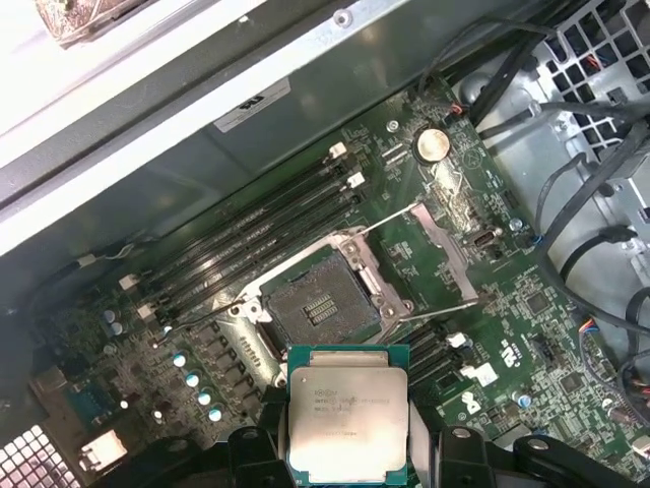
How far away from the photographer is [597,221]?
27.3cm

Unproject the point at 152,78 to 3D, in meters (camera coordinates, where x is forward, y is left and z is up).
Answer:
(0.103, 0.044, 0.044)

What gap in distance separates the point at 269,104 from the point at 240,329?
15.5cm

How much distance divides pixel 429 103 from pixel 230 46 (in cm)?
18.1

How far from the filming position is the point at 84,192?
10.5cm

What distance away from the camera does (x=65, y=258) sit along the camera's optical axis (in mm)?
191

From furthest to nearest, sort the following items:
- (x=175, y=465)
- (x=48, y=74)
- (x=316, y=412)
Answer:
(x=48, y=74) > (x=316, y=412) > (x=175, y=465)

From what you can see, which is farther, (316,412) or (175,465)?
(316,412)

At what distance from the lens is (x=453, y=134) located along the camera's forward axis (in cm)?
25.6

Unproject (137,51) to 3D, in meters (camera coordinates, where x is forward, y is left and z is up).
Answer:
(0.269, 0.127, 0.134)

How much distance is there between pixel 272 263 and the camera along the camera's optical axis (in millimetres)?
257

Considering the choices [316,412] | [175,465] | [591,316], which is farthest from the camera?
[591,316]

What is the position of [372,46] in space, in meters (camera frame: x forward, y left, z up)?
(0.154, -0.018, 0.078)

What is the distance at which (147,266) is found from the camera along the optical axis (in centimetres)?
25.4

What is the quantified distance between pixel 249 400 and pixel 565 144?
27.1cm

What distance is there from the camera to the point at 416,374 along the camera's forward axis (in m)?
0.259

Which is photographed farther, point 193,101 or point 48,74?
point 48,74

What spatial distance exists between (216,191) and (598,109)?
23.0cm

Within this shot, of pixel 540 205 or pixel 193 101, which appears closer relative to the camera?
pixel 193 101

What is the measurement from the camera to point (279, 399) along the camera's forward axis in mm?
138

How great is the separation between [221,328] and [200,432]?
0.232 feet

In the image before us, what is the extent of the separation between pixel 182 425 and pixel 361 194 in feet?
0.623

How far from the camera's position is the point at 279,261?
0.842 ft
